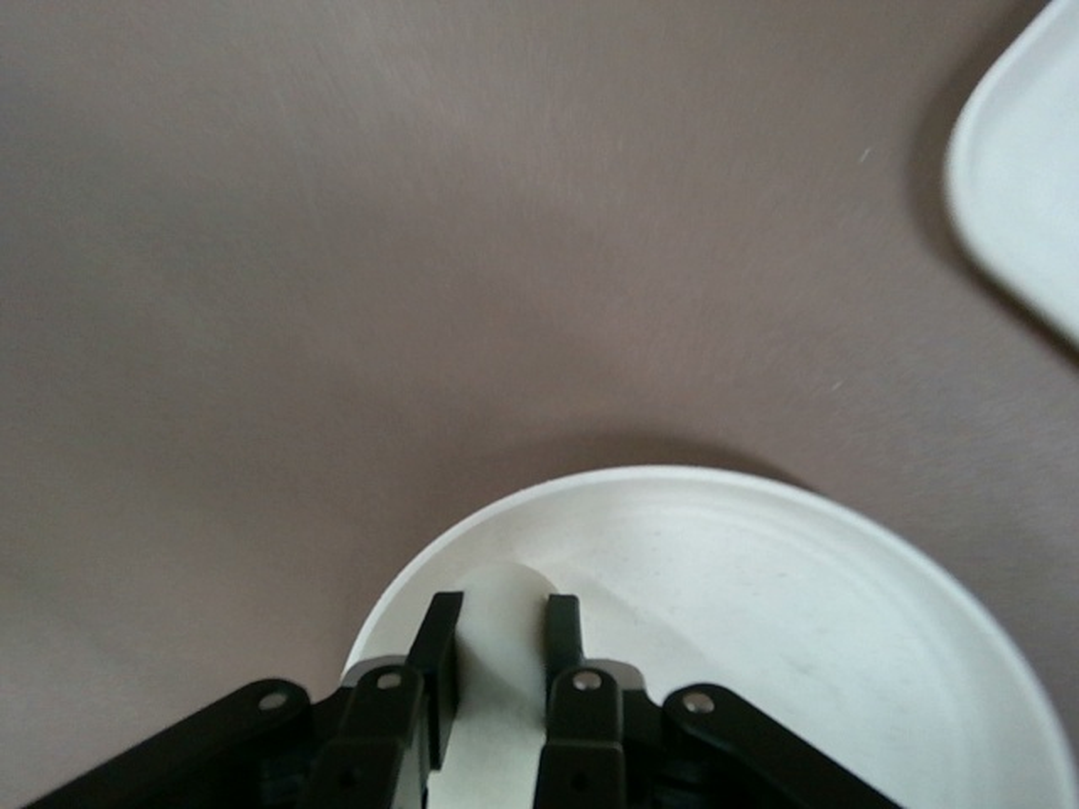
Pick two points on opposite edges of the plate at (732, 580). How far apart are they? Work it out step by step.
Physical size ≈ 16.6 cm
Edges: (435, 541), (1044, 696)
Size in pixels = √((1044 - 435)² + (696 - 541)²) = 628 px
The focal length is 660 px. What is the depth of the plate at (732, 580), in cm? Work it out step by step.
Depth = focal length × physical size / size in pixels = 660 × 16.6 / 628 = 17.4 cm
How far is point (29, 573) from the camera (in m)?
0.24
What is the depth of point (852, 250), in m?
0.17
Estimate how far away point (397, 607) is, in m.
0.18
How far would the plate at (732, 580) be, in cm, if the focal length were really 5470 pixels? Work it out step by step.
Depth = focal length × physical size / size in pixels = 5470 × 16.6 / 628 = 144.6 cm
